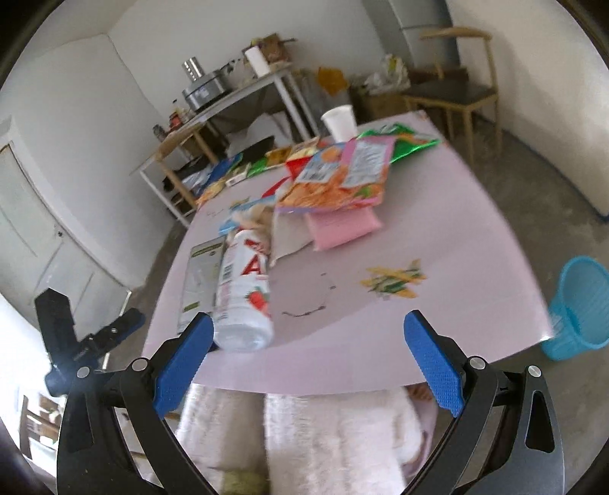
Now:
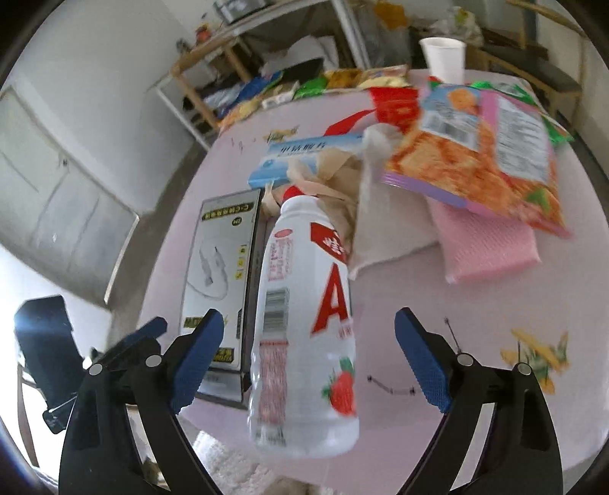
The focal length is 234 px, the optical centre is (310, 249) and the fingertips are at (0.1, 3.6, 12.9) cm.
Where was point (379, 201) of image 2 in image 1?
[282, 224]
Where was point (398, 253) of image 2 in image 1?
[295, 248]
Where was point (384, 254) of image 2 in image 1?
[288, 251]
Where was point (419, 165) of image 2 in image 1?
[292, 199]
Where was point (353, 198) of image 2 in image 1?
[270, 226]
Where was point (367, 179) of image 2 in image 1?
[276, 215]
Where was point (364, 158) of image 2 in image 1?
[275, 205]
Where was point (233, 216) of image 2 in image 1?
[210, 251]
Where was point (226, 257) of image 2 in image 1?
[207, 272]
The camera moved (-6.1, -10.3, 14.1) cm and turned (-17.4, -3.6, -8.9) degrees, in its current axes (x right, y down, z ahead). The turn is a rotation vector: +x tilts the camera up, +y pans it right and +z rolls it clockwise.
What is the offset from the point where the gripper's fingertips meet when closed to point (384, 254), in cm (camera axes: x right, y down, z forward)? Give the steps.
In image 1: (288, 251)
Lens distortion: small
Without the rotation = (288, 251) rotated by (17.4, 3.6, 8.9) degrees = (308, 176)
Shift in y = 176 − 254 = -78 px
Pixels from centre = 176 − 249 = -73 px
Depth = (focal length × move down − pixels from centre × move ahead) / shift = (234 × (-10.3) − (-73) × 14.1) / (-78) = (-2410.2 − (-1029.3)) / (-78) = -1380.9 / (-78) = 17.7 cm
Right of the camera ≈ 5.8 cm
Down from the camera ≈ 0.4 cm
From the fingertips = (right, down, depth) − fingertips = (5.8, 0.4, 17.7) − (0.1, 3.6, 12.9) = (5.7, -3.2, 4.8) cm
Is that point where the fingertips would close? no
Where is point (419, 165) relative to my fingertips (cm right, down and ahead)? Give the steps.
In image 1: (292, 199)
Lens distortion: too large to triangulate
Estimated depth ≈ 13.7 cm
Right of the camera ≈ 7.3 cm
Down from the camera ≈ -5.7 cm
From the fingertips = (right, down, depth) − fingertips = (7.3, -5.7, 13.7) − (0.1, 3.6, 12.9) = (7.2, -9.3, 0.8) cm
Is that point where the fingertips would close? no
